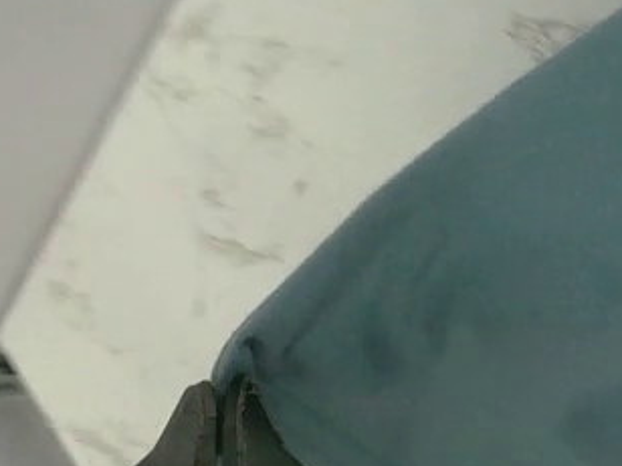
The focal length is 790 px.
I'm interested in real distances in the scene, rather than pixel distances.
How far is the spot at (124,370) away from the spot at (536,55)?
Around 13.7 in

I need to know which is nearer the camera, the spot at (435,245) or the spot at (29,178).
The spot at (435,245)

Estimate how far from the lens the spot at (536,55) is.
Around 16.4 in

